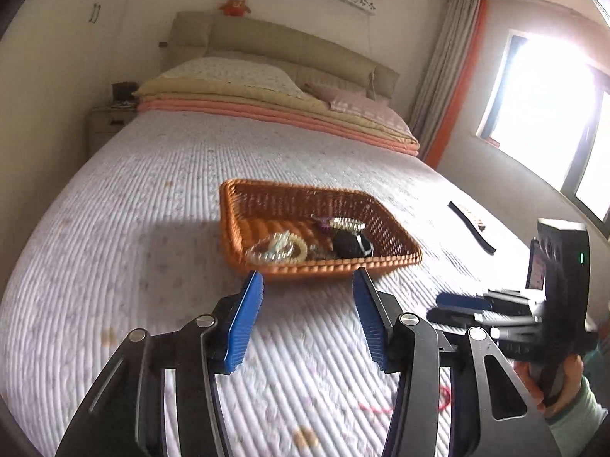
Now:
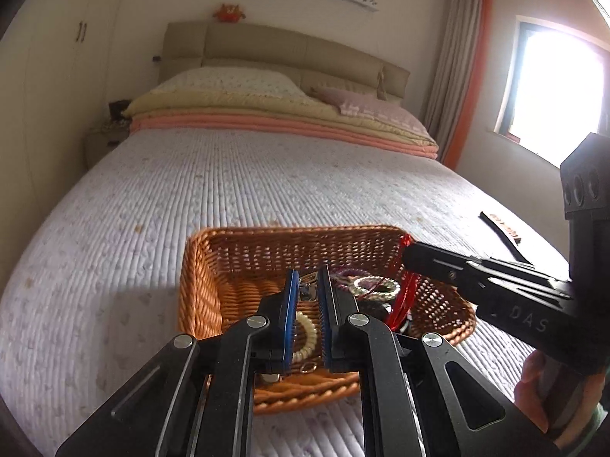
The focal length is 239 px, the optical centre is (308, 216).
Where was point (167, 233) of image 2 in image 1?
[192, 188]
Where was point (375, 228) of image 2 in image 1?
[350, 191]
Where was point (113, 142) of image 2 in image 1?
[116, 121]
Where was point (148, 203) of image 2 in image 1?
[172, 167]
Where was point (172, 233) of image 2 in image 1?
[197, 188]
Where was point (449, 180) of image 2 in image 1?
[425, 174]
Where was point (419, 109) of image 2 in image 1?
[405, 109]
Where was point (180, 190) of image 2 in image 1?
[197, 160]
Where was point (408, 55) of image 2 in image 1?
[400, 58]
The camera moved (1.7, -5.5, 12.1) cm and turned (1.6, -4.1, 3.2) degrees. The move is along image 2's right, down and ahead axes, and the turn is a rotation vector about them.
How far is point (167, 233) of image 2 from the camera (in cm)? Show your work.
In image 1: (192, 188)
Lens distortion: too large to triangulate
Depth by eye ≈ 31.0 cm
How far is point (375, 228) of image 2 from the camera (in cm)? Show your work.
In image 1: (350, 191)
Lens distortion: small
With the camera's turn undone = (350, 191) rotated by (-1.6, 4.1, -3.2) degrees = (366, 195)
Disparity in y = 195 - 228 = -33 px
Pixels from centre = 195 - 216 = -21 px
Depth = (focal length × move down - pixels from centre × move ahead) / disparity = (239 × (-5.5) - (-21) × 12.1) / (-33) = (-1314.5 - (-254.1)) / (-33) = -1060.4 / (-33) = 32.1 cm
